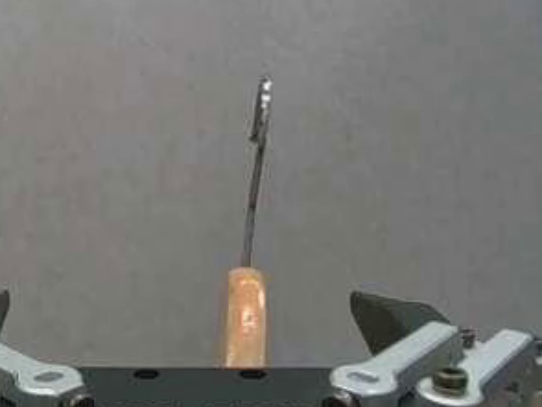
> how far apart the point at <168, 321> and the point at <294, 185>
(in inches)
about 12.7 inches
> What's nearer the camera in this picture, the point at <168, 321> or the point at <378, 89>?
the point at <168, 321>
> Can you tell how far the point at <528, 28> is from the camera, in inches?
about 55.1 inches
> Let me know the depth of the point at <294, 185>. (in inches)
about 46.0 inches
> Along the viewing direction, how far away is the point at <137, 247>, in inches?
about 41.6 inches
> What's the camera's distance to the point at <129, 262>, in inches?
about 41.3 inches
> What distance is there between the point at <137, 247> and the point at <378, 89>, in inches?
about 21.8 inches
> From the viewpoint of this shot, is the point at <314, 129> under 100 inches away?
yes
